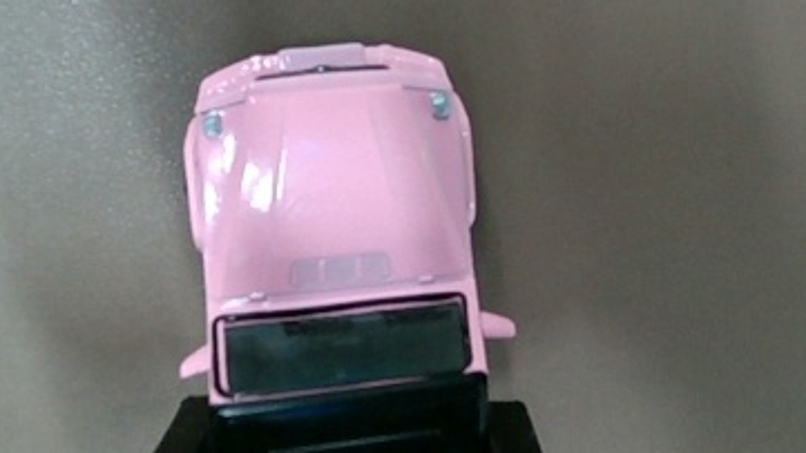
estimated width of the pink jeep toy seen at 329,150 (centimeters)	4.8
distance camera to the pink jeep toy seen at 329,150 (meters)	0.142
